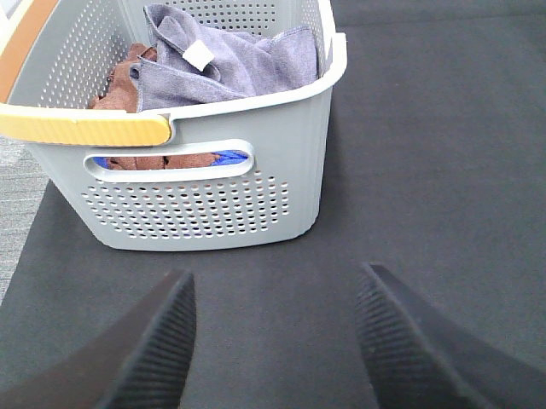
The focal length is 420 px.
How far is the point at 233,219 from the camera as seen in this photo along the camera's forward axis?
1.201ft

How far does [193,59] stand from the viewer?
1.495 feet

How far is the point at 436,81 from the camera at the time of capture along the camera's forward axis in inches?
22.13

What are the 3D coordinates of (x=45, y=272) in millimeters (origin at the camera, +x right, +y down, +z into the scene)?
(-219, 84, 413)

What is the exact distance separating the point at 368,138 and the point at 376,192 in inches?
3.25

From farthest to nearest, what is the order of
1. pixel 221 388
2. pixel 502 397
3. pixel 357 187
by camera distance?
pixel 357 187, pixel 221 388, pixel 502 397

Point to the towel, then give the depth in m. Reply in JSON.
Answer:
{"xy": [231, 60], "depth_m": 0.469}

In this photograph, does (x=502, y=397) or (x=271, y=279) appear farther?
(x=271, y=279)

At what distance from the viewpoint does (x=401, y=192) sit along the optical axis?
1.470 feet

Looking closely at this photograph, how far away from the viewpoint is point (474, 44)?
0.608 meters

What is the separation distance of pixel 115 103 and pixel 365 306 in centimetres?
41.7

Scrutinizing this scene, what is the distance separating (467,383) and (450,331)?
19 mm

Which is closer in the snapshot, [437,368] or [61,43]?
[437,368]

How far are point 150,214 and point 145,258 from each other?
80 mm

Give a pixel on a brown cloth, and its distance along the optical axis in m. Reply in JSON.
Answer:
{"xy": [119, 81], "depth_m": 0.488}

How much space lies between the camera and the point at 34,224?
0.450 metres

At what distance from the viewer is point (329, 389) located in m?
0.332

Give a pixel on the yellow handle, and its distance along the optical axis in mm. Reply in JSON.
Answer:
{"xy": [85, 129], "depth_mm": 267}

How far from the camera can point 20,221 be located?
1296 millimetres

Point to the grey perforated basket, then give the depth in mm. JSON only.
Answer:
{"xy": [213, 213], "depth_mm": 356}

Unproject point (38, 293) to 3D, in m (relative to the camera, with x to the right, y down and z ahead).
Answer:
(-0.218, 0.101, 0.399)
